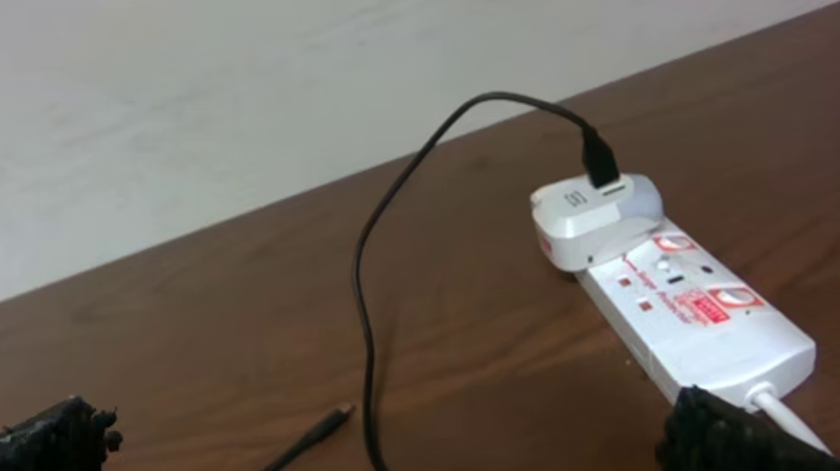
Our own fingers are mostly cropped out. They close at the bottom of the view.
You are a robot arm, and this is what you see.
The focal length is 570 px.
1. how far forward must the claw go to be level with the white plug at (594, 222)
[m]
0.236 m.
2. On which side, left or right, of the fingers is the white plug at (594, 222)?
Right.
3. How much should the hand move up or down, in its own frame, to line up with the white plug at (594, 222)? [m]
Down 0.054 m.
